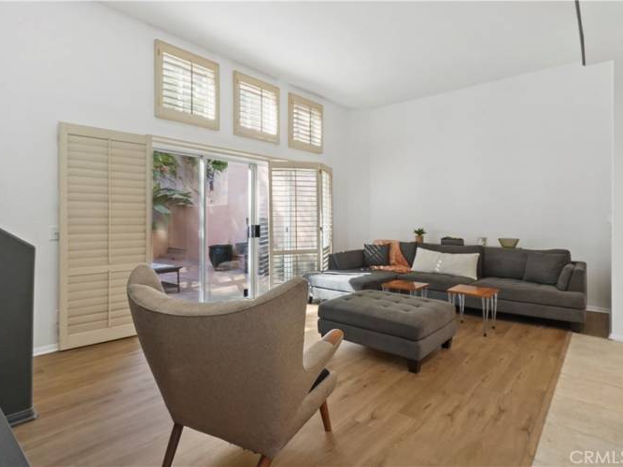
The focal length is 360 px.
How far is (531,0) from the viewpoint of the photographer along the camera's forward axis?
328 cm

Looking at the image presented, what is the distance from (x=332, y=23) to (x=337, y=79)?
1.54m

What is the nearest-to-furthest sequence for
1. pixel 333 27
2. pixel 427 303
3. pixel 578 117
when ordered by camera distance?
pixel 427 303, pixel 333 27, pixel 578 117

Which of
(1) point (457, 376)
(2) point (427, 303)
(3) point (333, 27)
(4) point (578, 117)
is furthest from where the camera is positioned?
(4) point (578, 117)

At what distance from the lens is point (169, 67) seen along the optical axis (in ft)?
13.2

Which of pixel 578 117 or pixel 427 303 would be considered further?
pixel 578 117

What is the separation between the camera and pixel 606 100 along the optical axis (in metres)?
4.35

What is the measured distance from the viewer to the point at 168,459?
1651 millimetres

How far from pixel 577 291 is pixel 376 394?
111 inches

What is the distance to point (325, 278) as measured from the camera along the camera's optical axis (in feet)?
16.5

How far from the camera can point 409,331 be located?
9.01ft

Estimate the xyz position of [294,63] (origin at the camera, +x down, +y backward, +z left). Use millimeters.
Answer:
(-2201, -4676, 215)

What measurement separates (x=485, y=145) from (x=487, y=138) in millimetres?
96

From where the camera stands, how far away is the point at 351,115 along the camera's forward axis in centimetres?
674

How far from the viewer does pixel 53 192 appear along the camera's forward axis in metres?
3.27

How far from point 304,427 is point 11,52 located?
3684 millimetres

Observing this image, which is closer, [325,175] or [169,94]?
[169,94]

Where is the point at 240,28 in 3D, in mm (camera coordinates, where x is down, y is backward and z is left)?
(-2168, -3840, 749)

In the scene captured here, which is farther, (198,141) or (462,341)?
(198,141)

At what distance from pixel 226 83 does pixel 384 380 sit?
392cm

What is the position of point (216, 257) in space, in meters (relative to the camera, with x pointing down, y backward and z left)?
(0.32, -4.88, 1.28)

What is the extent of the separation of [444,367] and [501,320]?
70.1 inches

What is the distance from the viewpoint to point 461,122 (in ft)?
18.3
